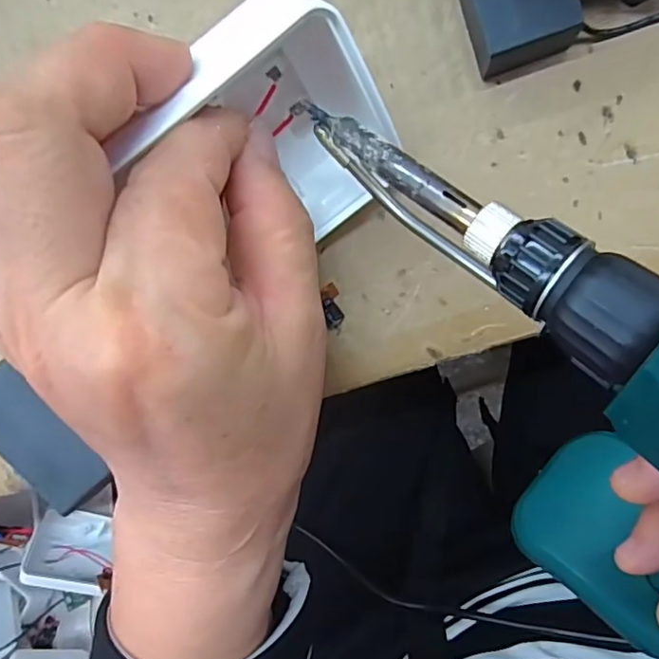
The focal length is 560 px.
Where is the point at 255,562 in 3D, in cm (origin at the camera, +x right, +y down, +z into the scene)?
(-2.1, 6.8, 16.1)

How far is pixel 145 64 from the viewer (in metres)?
0.133

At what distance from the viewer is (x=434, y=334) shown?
0.617 feet

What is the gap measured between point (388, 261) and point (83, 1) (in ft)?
0.402

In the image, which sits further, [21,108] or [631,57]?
[631,57]

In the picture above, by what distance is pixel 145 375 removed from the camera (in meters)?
0.113

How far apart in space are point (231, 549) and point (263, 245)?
0.083 metres

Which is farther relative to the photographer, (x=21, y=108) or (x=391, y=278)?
(x=391, y=278)

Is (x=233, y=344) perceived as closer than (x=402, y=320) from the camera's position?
Yes

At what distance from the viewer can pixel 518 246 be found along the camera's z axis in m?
0.116

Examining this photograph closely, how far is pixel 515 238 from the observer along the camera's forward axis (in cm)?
11.7

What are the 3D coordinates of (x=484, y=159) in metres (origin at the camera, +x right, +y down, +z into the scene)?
(0.051, -0.054, 0.185)

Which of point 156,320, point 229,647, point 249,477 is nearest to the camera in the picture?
point 156,320

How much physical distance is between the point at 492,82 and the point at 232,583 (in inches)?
6.79

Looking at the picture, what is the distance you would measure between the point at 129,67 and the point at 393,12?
9.5cm

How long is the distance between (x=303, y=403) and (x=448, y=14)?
131 mm

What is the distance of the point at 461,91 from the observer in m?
0.185

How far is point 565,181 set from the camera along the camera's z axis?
0.182 metres

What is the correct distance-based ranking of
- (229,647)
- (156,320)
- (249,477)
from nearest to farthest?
(156,320), (249,477), (229,647)

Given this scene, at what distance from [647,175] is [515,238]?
0.308ft

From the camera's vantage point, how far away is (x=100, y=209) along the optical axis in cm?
12.1

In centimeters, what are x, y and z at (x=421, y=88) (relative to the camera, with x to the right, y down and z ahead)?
(3.1, -7.5, 18.7)

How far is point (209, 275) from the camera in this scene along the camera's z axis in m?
0.120
